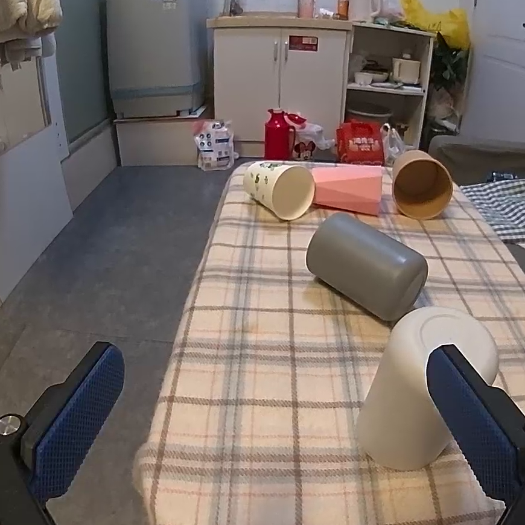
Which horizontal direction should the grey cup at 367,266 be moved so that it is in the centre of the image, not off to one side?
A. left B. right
A. left

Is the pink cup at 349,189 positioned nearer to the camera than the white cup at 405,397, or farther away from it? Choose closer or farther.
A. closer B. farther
B. farther

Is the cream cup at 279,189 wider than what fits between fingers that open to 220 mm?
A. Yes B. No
B. No

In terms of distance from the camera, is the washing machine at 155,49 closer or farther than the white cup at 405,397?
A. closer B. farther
B. farther

